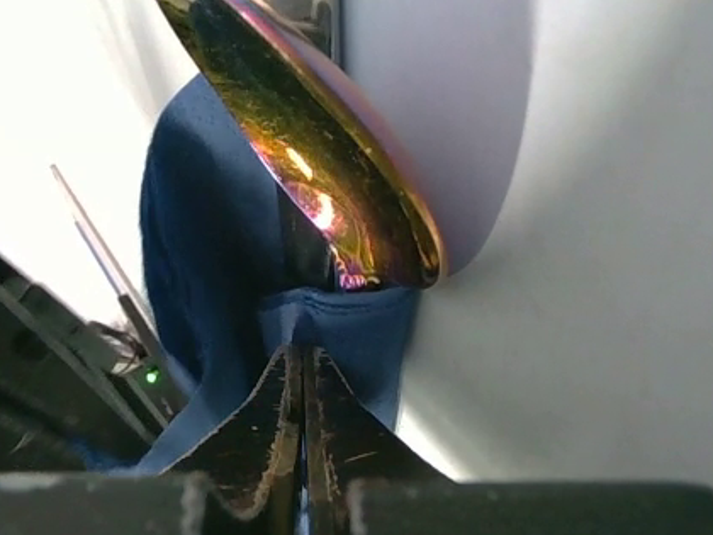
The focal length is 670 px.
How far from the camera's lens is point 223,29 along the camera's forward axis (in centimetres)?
9.5

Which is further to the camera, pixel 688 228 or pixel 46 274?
pixel 46 274

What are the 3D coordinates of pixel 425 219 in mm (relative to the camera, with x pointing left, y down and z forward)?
(-10, -7, 95)

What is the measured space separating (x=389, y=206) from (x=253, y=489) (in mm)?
45

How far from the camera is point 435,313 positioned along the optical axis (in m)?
0.117

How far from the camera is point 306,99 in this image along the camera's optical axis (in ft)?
0.305

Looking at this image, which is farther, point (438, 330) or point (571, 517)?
point (438, 330)

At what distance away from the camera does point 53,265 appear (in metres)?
0.776

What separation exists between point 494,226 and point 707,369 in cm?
3.1

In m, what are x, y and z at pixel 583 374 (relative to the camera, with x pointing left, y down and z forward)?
(-0.030, 0.014, 0.089)

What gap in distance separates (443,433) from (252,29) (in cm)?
9.1

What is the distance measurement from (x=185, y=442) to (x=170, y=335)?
0.031m

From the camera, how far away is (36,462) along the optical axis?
0.162m

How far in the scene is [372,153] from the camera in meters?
0.092

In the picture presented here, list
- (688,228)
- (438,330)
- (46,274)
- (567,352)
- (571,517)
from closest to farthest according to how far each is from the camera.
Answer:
(571,517) → (688,228) → (567,352) → (438,330) → (46,274)

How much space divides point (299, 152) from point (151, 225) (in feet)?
0.213

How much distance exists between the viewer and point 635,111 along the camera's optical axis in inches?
2.49

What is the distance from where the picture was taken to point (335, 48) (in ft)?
0.333

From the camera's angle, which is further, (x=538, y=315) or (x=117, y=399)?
(x=117, y=399)

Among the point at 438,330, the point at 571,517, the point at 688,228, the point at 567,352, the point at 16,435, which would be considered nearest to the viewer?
the point at 571,517

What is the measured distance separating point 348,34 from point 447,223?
32 millimetres

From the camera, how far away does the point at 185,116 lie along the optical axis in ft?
0.464

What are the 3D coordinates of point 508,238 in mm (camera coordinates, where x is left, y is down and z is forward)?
(-20, -4, 89)
